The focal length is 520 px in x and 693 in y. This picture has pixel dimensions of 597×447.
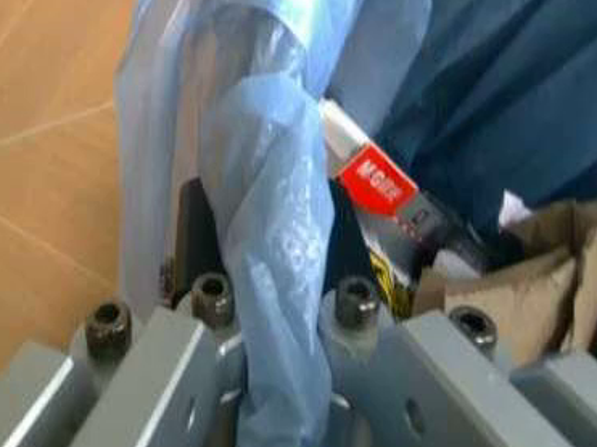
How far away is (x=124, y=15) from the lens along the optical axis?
1.930ft

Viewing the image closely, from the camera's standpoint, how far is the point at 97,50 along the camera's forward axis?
22.18 inches

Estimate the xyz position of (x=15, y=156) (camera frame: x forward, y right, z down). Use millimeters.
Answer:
(494, -290, -50)

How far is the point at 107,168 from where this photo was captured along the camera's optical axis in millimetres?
516

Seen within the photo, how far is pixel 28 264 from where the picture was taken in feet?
1.521

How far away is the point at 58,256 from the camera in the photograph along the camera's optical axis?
47.4 cm

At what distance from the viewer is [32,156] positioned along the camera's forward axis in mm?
500

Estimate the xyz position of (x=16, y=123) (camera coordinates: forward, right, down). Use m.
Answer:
(0.508, -0.297, -0.079)

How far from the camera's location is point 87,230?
0.490 meters

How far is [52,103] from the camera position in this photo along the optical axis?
0.526 meters

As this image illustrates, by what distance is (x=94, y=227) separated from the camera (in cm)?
49.3
